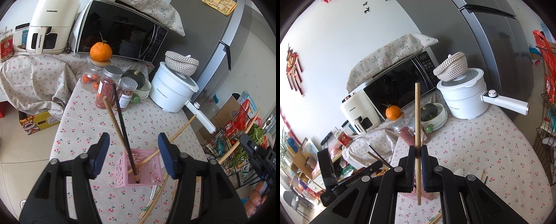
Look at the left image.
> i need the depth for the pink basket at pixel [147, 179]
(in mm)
205
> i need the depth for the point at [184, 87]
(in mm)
407
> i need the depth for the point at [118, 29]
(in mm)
353
